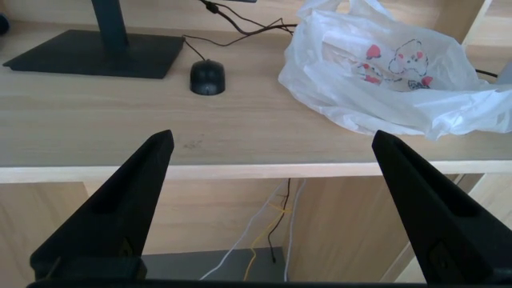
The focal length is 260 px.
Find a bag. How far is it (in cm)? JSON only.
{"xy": [384, 68], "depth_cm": 47.5}
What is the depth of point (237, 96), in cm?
37.4
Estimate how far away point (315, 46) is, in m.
0.369
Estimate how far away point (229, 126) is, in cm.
31.0
